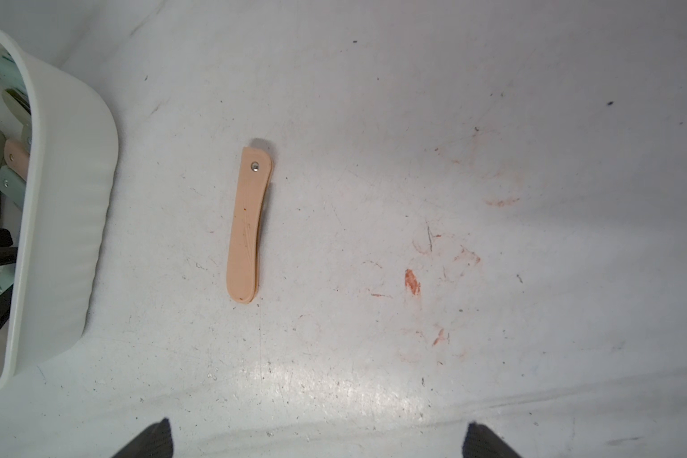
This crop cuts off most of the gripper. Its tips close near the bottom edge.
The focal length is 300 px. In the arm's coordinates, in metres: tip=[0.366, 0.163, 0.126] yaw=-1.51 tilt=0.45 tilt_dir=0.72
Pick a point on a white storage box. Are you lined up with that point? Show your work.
White storage box: pixel (62, 232)
Spot straight below the gripper: (366, 333)
Offset right in the image ≈ -0.208 m
Offset up in the image ≈ 0.060 m
Image right, in the arm's axes = (cos(yaw), sin(yaw)) = (cos(-1.51), sin(-1.51)) = (0.061, -0.998)
Image up, in the arm's axes = (-sin(yaw), cos(yaw)) = (0.998, 0.061)
Move = offset right * image right + offset up * image up = -0.208 * (0.061, -0.998) + 0.060 * (0.998, 0.061) = (0.047, 0.211) m
New position = tip + move = (0.366, 0.163) + (0.047, 0.211) = (0.413, 0.374) m
Distance to move = sqrt(0.047^2 + 0.211^2) = 0.216 m
Lined up (within 0.02 m)? 0.216 >= 0.02, so no
